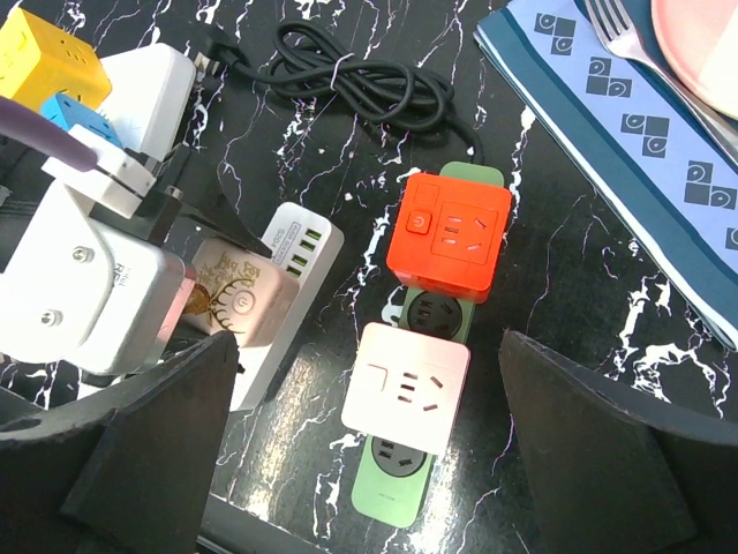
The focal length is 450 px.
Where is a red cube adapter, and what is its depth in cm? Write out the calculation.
Position in the image: (450, 237)
Edge pixels: (396, 221), (500, 247)
Size in the image = √((500 − 396)² + (247 − 221)²) = 107 px
Physical size ≈ 5.9 cm
Depth = focal length × physical size ÷ size in the image = 450 × 5.9 ÷ 107 = 24.8 cm
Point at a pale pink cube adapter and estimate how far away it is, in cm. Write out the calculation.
Position in the image: (406, 387)
Edge pixels: (392, 441), (419, 333)
Size in the image = √((419 − 392)² + (441 − 333)²) = 111 px
Physical size ≈ 5.8 cm
Depth = focal length × physical size ÷ size in the image = 450 × 5.8 ÷ 111 = 23.5 cm
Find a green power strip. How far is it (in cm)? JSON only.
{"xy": [398, 491], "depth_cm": 29.1}
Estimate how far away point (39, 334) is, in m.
0.128
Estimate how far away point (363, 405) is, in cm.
24.5
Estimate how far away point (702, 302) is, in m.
0.291
